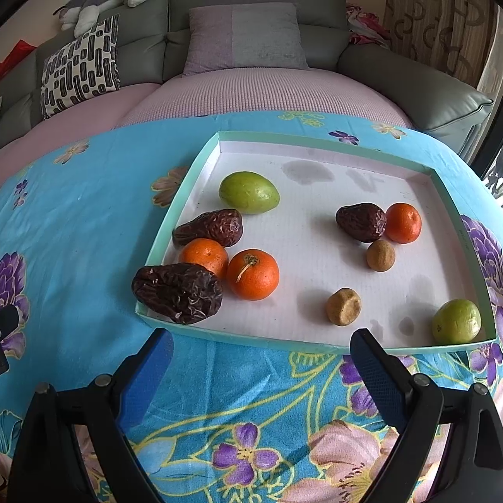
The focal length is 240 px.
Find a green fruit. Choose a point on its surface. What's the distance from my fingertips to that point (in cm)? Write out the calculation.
Where the fingertips would meet: at (261, 331), depth ≈ 12.9 cm
Green fruit: at (245, 191), depth ≈ 19.2 cm
Ahead = object depth − fingertip depth = 19.2 − 12.9 = 6.3 cm
Right of the fingertips ≈ -1.4 cm
Down from the fingertips ≈ -9.9 cm
Distance = √(ahead² + right² + down²) = √(6.3² + (-1.4)² + (-9.9)²) = 11.8 cm
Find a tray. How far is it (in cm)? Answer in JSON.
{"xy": [318, 177], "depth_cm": 25.3}
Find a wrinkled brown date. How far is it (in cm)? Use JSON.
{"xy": [184, 292], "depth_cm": 12.6}
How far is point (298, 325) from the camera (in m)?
0.17
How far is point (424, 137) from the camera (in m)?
0.37
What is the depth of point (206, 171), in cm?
24.6
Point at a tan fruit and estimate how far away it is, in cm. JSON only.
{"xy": [380, 254], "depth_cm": 17.3}
